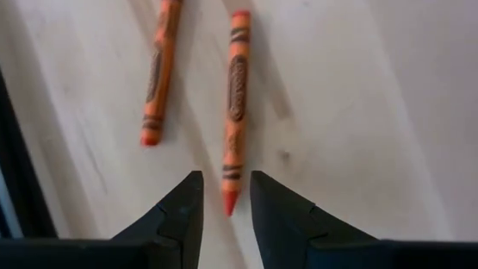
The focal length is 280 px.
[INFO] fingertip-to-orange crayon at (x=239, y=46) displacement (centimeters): 1 right, 5 up and 3 forward
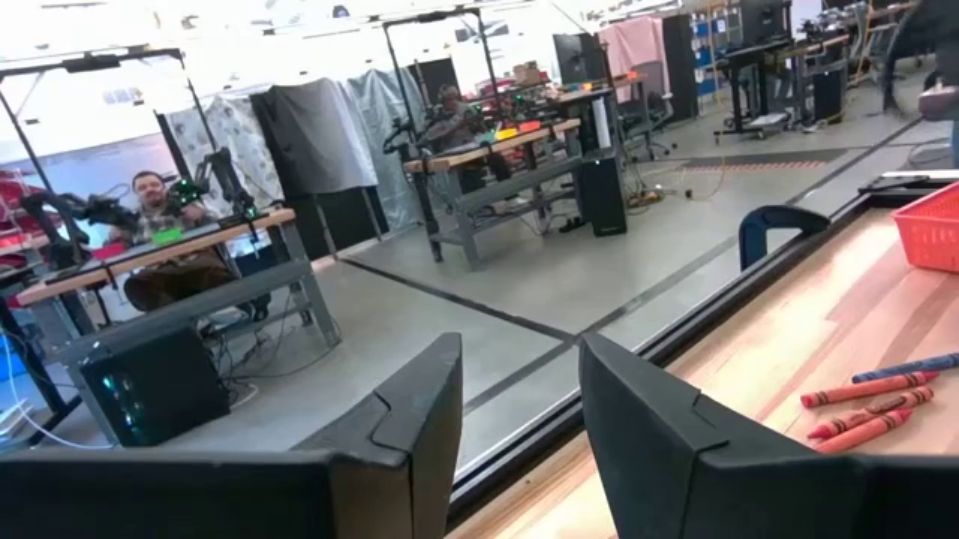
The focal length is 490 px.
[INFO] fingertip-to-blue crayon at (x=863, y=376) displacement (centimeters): 27 right, 13 down and 21 forward
